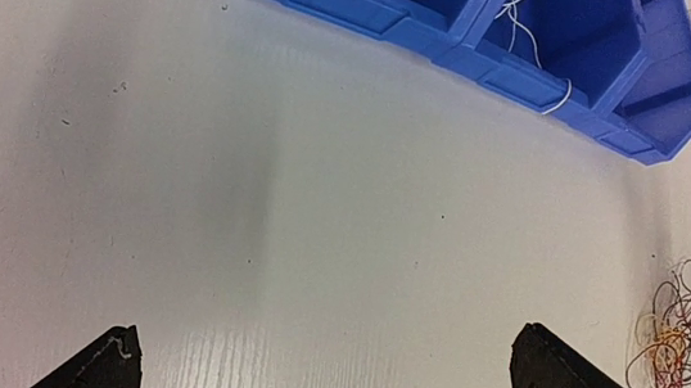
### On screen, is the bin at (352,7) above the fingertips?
yes

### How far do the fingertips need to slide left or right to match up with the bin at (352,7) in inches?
0.6 inches to the right

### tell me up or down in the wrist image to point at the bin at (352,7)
up

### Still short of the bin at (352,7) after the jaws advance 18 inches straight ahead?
no

